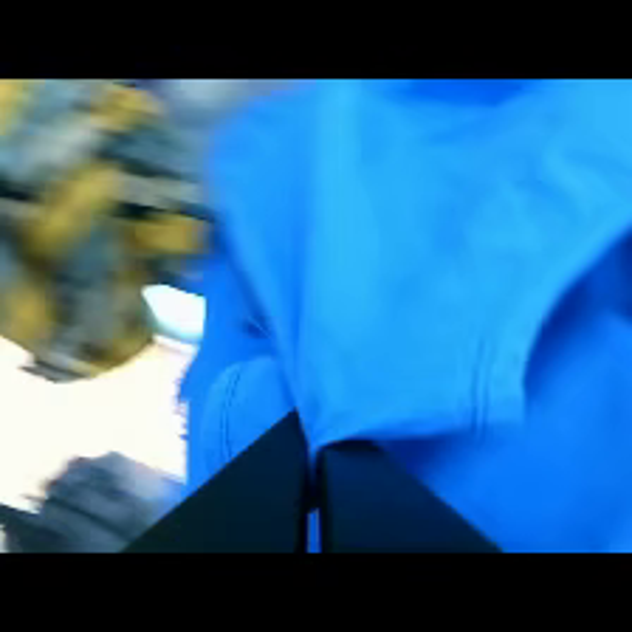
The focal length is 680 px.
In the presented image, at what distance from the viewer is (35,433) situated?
467 millimetres

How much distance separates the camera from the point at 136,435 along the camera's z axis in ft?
1.536

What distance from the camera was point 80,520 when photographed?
17.72 inches

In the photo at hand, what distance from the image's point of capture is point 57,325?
480mm

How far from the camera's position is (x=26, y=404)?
47.1cm

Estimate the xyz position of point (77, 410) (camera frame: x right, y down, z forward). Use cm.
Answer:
(-15.1, 5.9, 47.2)

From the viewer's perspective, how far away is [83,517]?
45.0cm

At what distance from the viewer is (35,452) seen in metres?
0.464

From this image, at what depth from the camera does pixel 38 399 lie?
47.2 centimetres

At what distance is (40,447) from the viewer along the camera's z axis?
1.525 ft
